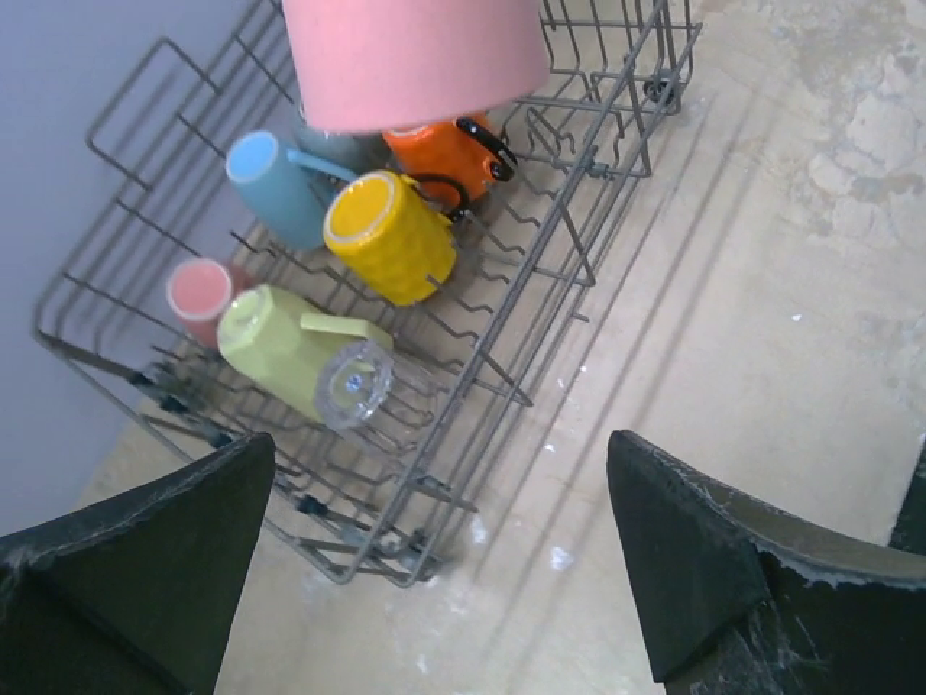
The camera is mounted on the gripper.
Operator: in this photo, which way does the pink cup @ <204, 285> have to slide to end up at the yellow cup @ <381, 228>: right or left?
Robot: right
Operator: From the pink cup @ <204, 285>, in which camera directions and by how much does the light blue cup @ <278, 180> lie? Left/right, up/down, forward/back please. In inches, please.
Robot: 2.2 inches right; 4.0 inches up; 1.0 inches forward
